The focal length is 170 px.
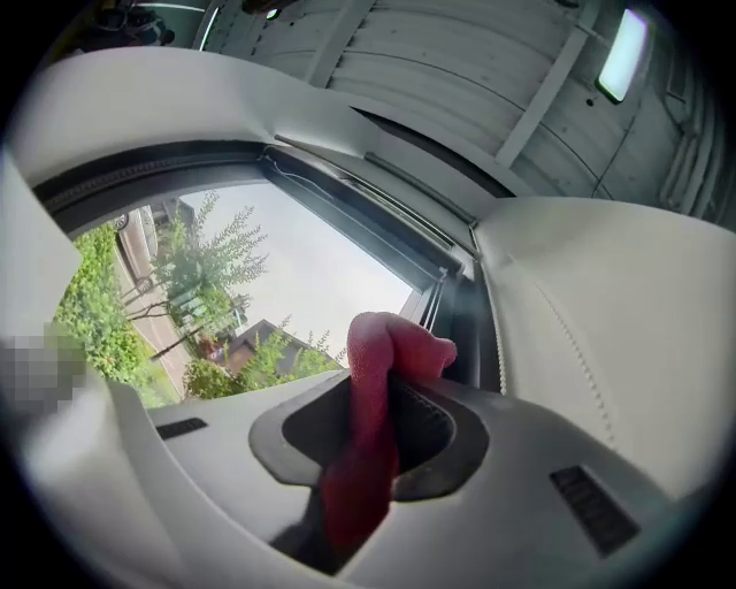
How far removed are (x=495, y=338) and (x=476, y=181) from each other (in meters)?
0.98

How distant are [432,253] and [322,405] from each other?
0.35 meters

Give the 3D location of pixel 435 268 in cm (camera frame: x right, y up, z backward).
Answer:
(13.3, 4.4, -34.6)

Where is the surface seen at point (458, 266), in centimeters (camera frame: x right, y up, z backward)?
(18.5, 5.0, -34.5)

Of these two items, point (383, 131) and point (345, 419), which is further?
point (383, 131)

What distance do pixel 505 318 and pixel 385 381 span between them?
0.20m

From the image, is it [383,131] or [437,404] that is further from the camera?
[383,131]

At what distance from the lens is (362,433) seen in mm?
78

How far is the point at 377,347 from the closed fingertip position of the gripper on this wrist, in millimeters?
28

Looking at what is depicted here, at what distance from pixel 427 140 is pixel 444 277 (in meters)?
1.00

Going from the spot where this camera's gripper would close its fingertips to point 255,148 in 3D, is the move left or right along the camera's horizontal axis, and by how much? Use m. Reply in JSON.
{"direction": "left", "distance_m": 0.358}

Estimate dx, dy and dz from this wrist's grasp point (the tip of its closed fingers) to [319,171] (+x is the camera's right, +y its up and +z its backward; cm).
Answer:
(-12.7, 35.8, -28.1)

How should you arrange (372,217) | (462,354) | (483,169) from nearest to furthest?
(462,354)
(372,217)
(483,169)

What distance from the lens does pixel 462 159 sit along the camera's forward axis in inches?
30.66

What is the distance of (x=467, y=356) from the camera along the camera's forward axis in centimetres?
16.0

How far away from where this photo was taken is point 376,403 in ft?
0.27

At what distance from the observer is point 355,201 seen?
0.37 m

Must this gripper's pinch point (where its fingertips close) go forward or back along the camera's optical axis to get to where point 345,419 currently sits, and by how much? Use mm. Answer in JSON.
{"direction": "back", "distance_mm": 23}

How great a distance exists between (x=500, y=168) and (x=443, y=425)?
46.84 inches

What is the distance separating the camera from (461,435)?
0.132 ft

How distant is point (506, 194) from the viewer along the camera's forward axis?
742 millimetres

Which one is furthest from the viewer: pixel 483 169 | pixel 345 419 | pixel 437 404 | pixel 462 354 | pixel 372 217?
pixel 483 169

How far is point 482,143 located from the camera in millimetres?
694

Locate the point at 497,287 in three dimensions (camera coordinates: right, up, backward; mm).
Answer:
(216, 5, -259)

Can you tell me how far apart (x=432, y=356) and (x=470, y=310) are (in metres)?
0.17

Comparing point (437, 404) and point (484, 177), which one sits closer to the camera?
point (437, 404)

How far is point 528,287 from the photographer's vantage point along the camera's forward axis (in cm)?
18.4
